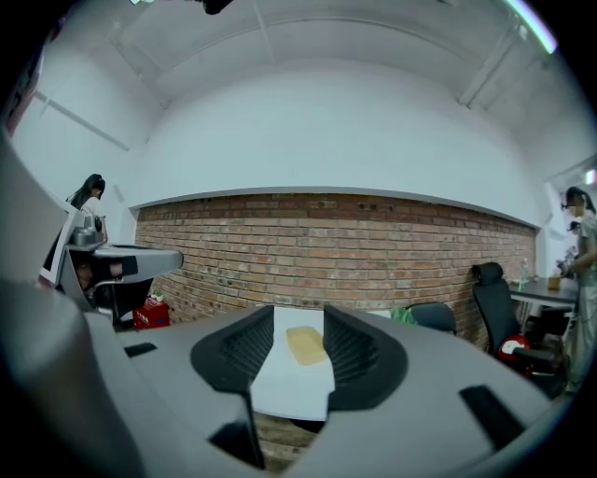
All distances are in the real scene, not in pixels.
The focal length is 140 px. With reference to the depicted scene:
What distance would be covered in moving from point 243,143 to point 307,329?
3.510 ft

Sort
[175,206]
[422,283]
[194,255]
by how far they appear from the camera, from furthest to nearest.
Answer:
[175,206]
[194,255]
[422,283]

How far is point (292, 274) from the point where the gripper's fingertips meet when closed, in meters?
0.704

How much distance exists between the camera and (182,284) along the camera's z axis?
0.895 meters

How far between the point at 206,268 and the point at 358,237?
101.6 cm

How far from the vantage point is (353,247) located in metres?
0.762

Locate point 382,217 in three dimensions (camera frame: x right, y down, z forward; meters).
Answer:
(0.505, -0.113, 0.754)

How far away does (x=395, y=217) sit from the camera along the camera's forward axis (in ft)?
2.438

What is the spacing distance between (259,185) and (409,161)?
87.2 centimetres

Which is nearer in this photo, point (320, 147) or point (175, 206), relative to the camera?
point (320, 147)

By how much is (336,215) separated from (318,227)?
126mm

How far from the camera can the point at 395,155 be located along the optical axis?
25.45 inches

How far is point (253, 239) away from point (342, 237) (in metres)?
0.536

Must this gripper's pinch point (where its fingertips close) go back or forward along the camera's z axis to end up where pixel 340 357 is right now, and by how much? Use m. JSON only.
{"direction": "back", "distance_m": 0.028}

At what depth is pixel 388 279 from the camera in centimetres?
71.0

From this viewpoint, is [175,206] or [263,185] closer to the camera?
[263,185]

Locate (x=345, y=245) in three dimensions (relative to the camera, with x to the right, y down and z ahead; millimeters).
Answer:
(271, 45, 769)

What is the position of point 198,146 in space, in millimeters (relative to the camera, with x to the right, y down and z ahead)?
(-771, -707, 844)

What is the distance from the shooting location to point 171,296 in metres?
0.903

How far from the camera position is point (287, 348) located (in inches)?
15.79

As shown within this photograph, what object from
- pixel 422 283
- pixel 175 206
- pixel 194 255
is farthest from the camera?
pixel 175 206

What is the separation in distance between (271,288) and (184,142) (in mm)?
1406

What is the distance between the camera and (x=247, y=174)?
2.449 ft

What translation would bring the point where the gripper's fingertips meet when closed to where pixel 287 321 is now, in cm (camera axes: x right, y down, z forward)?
(-3.9, 34.6, 49.8)

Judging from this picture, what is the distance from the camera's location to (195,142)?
857 mm

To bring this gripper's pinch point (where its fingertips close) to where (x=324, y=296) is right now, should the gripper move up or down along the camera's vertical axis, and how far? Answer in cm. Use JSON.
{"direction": "down", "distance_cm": 28.2}
